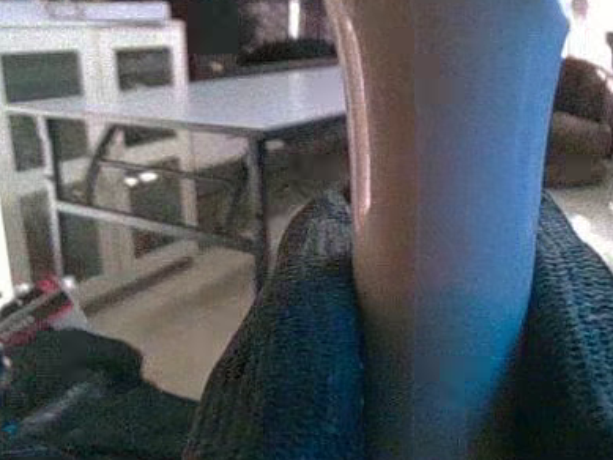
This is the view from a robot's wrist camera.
> The spot at pixel (594, 361) or the spot at pixel (87, 419): which one is nearer the camera?
The spot at pixel (594, 361)
> What is the depth value of the spot at pixel (434, 152)?
~0.060 m
> Work out how far the spot at pixel (11, 353) is from the spot at pixel (594, 361).
~1.146 m
> the camera and the spot at pixel (377, 111) less than 0.1 m apart?
Yes
> Which would the camera see as farther away: the spot at pixel (360, 230) or the spot at pixel (11, 353)?
The spot at pixel (11, 353)
